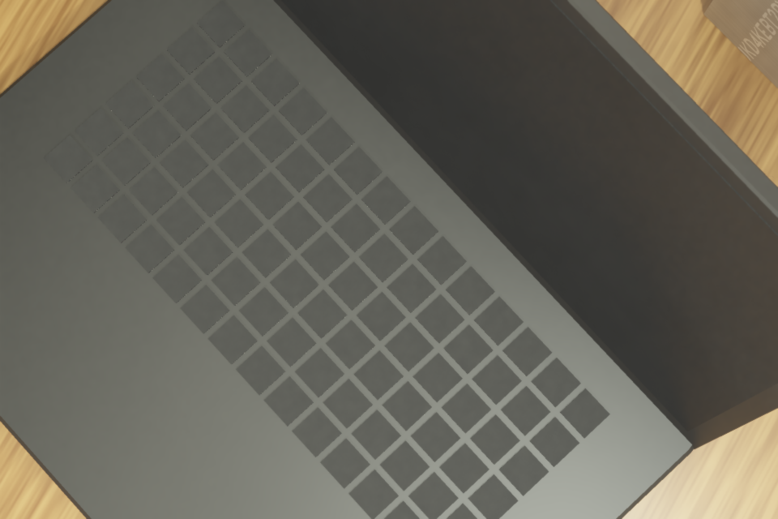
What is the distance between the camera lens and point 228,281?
739 mm

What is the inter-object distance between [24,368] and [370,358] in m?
0.16

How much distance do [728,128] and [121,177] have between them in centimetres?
28.6

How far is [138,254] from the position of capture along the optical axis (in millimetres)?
741

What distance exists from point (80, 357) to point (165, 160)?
0.10m

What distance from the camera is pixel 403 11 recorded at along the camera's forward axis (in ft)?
2.15

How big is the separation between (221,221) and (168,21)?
99mm

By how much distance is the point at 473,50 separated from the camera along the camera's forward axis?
63.1 cm

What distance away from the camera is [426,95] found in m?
0.69

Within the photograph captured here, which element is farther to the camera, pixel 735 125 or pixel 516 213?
pixel 735 125

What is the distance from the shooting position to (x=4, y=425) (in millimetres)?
733

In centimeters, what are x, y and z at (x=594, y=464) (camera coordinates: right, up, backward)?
(9.3, -9.2, -72.8)

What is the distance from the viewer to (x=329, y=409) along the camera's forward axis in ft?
2.40

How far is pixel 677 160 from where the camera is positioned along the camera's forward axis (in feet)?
1.85

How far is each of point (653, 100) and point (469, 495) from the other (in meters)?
0.24

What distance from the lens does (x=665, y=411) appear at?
2.385 feet

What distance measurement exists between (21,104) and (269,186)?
0.402ft

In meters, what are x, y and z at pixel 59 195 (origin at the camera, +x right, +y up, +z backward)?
(-0.152, 0.029, -0.746)

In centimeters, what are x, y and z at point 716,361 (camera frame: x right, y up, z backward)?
(13.2, -4.1, -65.0)
